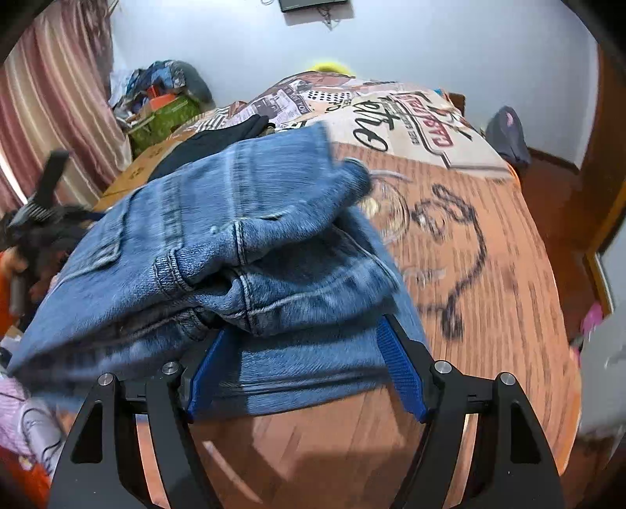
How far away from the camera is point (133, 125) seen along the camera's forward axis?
3.992 feet

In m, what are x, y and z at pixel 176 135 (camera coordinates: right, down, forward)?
(-0.634, -0.606, 0.948)

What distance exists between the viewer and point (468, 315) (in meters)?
0.161

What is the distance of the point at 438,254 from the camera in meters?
0.202

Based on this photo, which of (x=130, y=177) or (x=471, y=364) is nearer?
(x=471, y=364)

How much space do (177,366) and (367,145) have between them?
0.356m

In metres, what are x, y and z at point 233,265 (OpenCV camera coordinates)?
(-0.030, 0.003, 0.097)

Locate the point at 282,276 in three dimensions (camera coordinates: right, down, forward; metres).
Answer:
(-0.010, 0.008, 0.105)

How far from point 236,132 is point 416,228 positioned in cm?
37.4

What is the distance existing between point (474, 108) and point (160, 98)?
2.121 meters

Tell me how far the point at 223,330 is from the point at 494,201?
338 mm

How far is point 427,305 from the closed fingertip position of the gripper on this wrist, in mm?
100

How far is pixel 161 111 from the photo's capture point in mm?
1182

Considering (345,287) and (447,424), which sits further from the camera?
(345,287)

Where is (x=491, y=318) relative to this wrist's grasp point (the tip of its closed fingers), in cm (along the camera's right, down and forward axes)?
(15.6, 1.4, 2.7)

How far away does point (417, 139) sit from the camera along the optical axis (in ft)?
1.064

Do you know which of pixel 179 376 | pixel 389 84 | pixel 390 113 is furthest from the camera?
pixel 389 84

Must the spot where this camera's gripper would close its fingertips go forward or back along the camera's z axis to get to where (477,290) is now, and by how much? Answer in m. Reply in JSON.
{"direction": "forward", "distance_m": 0.046}

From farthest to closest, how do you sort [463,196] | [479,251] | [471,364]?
[463,196], [479,251], [471,364]

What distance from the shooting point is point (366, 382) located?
127mm

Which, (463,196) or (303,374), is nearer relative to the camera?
(303,374)

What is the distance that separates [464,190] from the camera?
0.262 metres

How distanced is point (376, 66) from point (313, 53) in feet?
1.285

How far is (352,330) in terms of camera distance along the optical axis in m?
0.123

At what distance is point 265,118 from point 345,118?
0.637ft

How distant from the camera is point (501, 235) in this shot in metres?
0.208

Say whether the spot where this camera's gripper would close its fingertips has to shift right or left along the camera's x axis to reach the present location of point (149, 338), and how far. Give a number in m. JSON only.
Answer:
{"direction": "left", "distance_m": 0.082}
